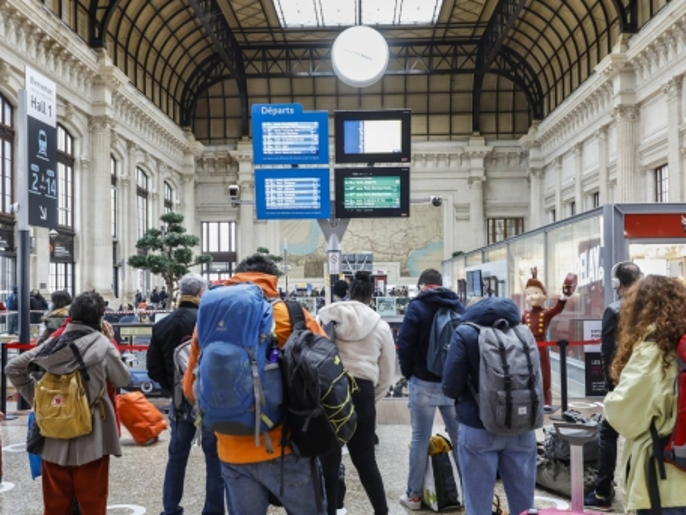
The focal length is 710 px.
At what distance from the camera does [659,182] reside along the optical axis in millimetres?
24526

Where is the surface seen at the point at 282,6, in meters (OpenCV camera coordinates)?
(-2.78, -11.40, 32.58)

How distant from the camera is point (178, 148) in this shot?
3845 centimetres

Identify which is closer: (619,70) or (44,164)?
(44,164)

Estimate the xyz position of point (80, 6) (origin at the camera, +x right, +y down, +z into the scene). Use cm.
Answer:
(-936, -892, 2538)

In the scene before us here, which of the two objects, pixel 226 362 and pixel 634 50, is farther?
pixel 634 50

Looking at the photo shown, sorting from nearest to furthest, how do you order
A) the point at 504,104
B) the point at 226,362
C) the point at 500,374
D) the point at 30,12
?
1. the point at 226,362
2. the point at 500,374
3. the point at 30,12
4. the point at 504,104

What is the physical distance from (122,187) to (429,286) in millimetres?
26675

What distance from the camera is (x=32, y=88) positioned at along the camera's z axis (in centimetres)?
708

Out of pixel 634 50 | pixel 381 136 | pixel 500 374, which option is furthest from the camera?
pixel 634 50

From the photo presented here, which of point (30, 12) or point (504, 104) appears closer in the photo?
point (30, 12)

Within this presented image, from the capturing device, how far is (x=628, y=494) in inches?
107

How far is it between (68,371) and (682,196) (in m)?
21.5

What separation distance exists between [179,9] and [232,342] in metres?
32.5

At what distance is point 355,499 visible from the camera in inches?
207

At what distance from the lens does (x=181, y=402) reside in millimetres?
4486

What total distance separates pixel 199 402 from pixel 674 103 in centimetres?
2281

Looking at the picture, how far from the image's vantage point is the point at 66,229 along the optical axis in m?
24.2

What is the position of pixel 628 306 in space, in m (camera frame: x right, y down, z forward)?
(1.13, 0.19, 2.85)

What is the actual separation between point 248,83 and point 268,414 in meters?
40.0

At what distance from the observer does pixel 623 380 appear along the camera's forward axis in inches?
106

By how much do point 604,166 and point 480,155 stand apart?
12.2 m

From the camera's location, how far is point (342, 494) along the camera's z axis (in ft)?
15.7
